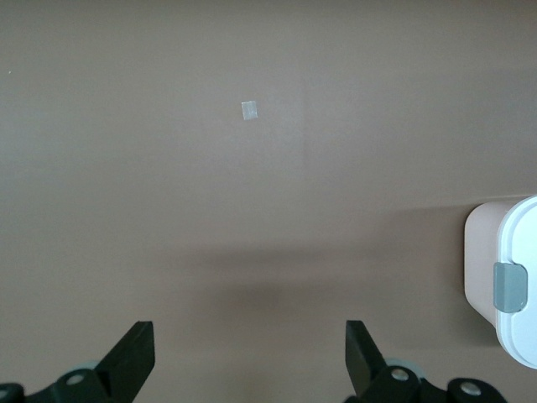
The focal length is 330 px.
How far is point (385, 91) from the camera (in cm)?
54.5
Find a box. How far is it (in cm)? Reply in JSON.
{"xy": [482, 261], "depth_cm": 49.7}
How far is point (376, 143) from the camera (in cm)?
55.6
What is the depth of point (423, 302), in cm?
59.3
